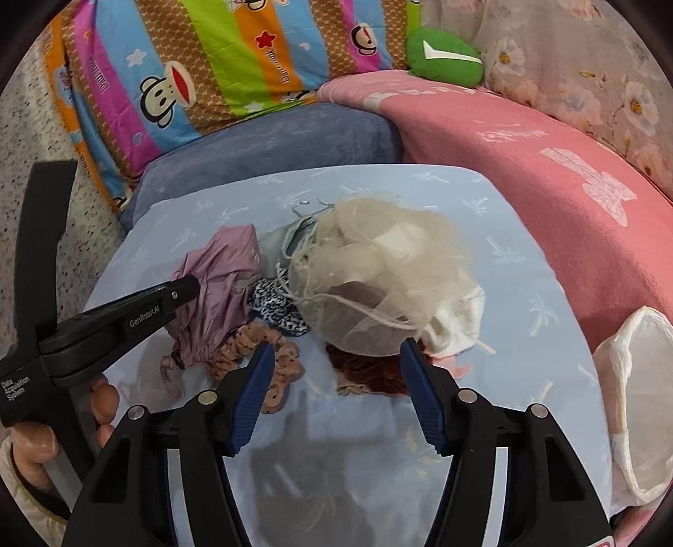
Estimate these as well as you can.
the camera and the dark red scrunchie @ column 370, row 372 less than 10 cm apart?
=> Nope
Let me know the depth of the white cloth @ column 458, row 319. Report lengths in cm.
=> Looks like 17.7 cm.
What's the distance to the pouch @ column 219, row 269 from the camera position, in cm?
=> Maybe 18.9 cm.
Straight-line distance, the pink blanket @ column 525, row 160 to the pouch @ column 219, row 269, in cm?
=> Looks like 46.4 cm.
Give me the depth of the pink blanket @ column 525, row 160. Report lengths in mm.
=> 313 mm.
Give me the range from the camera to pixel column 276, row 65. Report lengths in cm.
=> Somewhere near 62.2 cm.
